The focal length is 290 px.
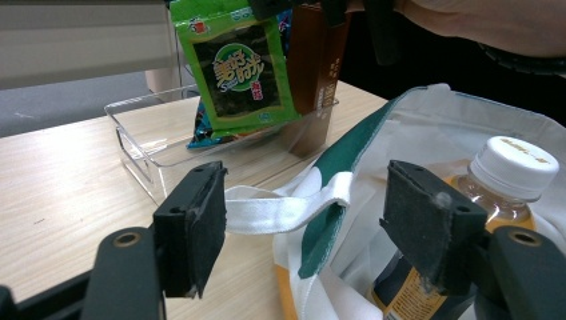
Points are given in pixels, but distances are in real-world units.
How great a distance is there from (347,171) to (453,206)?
0.11 metres

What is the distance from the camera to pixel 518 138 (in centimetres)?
28.9

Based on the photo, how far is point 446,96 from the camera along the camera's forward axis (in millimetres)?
274

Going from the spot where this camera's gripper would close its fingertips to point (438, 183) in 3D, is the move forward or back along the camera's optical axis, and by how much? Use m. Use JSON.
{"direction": "back", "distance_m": 0.028}

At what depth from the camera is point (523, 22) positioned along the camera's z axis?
189mm

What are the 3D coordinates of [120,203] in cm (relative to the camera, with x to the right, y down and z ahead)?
(-17.8, 4.8, 31.7)

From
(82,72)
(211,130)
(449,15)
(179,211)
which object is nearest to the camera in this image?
(179,211)

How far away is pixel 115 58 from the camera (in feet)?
4.68

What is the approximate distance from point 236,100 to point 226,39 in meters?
0.07

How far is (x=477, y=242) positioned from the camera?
7.0cm

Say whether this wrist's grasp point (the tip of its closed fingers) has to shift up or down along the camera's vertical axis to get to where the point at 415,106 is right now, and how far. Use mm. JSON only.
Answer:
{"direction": "up", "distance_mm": 58}

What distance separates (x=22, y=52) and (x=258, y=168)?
1403mm

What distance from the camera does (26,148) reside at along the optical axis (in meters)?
0.38

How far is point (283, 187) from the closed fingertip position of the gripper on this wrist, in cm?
24.7

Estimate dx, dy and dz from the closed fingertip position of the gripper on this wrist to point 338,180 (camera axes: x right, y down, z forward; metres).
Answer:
(0.023, 0.005, 0.057)

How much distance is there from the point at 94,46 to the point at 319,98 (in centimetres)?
142.6

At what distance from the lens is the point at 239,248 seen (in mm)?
283

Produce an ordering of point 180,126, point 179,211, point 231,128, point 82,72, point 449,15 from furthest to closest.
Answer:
point 82,72 > point 180,126 > point 231,128 > point 449,15 > point 179,211

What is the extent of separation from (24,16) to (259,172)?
4.557 feet

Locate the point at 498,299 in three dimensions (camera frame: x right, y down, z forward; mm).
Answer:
(45, 29, 60)

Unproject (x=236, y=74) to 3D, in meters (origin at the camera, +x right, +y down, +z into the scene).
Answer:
(-0.050, -0.094, 0.315)

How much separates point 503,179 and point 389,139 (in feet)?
0.54

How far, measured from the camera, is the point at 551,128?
271 mm

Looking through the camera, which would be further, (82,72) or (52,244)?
(82,72)

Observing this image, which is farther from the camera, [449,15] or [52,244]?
[52,244]

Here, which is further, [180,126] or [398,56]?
[180,126]

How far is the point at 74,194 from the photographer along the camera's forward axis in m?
0.32
